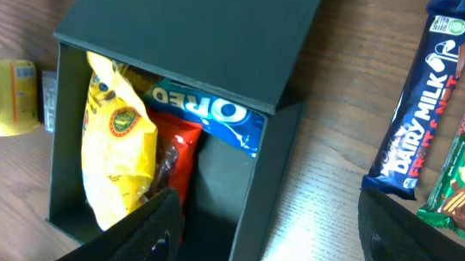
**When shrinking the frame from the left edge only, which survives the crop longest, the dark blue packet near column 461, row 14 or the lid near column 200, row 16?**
the dark blue packet

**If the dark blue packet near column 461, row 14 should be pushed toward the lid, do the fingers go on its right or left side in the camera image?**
right

